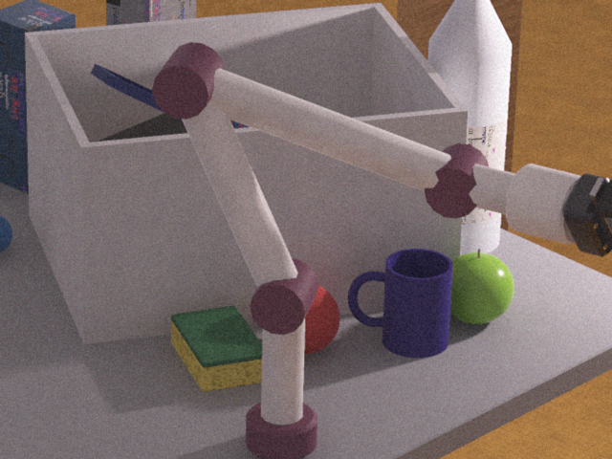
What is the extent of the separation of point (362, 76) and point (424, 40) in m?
1.269

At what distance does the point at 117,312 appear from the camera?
2784 millimetres

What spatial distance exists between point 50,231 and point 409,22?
4.947 ft

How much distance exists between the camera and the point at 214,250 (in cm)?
278.3

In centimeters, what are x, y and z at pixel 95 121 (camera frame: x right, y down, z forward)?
(-23.1, -11.8, 300.7)

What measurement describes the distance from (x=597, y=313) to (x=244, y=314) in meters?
0.372

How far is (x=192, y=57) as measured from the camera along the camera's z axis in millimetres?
2456

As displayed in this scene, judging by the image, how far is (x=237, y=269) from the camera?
9.188ft

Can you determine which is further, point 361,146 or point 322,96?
point 322,96

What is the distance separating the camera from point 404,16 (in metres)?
4.331

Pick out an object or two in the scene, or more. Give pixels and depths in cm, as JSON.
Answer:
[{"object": "mug", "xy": [411, 302], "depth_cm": 275.3}]

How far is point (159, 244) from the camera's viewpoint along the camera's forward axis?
2763 mm

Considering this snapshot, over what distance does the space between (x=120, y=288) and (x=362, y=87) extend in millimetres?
452

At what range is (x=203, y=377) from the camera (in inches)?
106.30

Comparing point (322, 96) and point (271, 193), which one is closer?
point (271, 193)

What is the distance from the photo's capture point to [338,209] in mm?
2803

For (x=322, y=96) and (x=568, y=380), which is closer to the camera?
(x=568, y=380)

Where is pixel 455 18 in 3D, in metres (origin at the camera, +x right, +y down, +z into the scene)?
(0.157, -0.222, 2.886)
